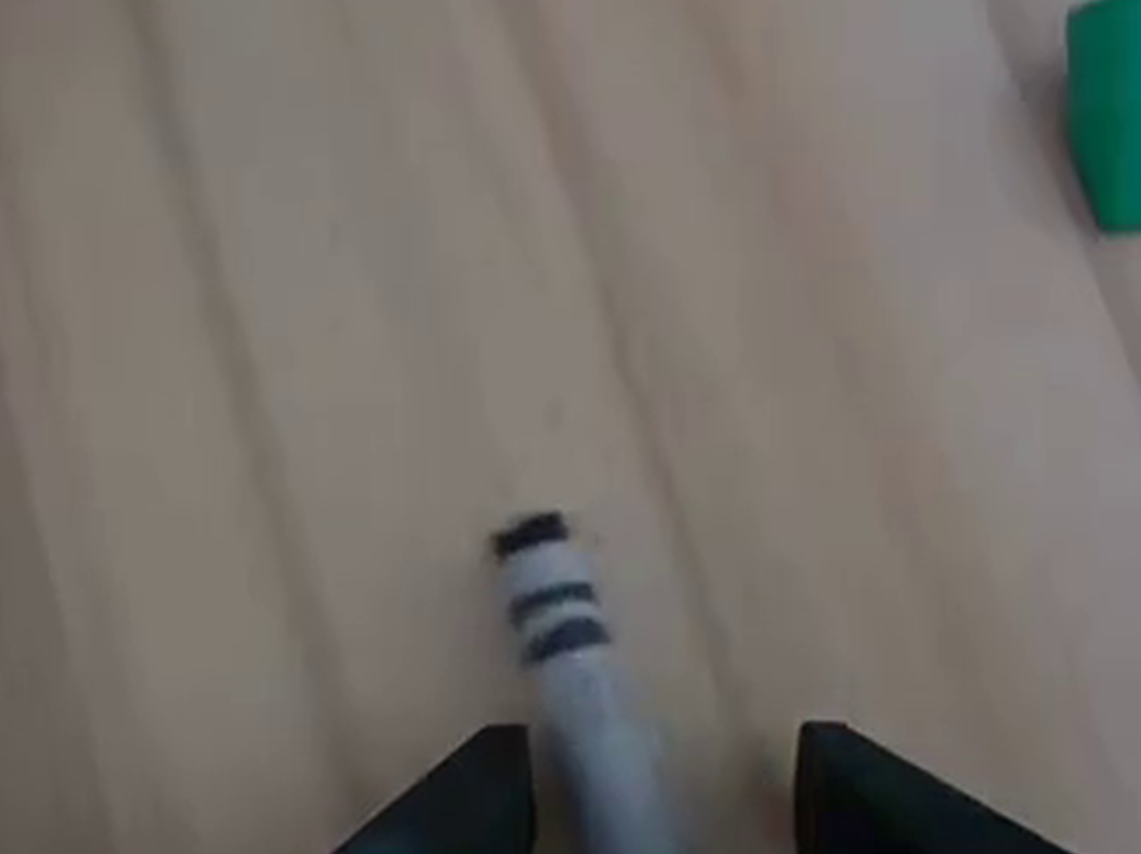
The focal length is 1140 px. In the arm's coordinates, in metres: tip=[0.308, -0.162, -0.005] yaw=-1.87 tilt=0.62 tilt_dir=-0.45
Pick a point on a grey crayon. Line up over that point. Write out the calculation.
Grey crayon: at (593, 733)
Where the gripper would land: (663, 773)
Error right in the image ≈ -0.006 m
Error up in the image ≈ 0.003 m
Image right, in the arm's axes = (cos(yaw), sin(yaw)) = (cos(-1.87), sin(-1.87)) = (-0.295, -0.956)
Image up, in the arm's axes = (-sin(yaw), cos(yaw)) = (0.956, -0.295)
Move = error right * image right + error up * image up = -0.006 * (-0.295, -0.956) + 0.003 * (0.956, -0.295) = (0.005, 0.005) m
New position = tip + move = (0.308, -0.162) + (0.005, 0.005) = (0.313, -0.157) m
Length of the move = sqrt(0.005^2 + 0.005^2) = 0.007 m
Lined up already (within 0.02 m)? 0.007 < 0.02, so yes
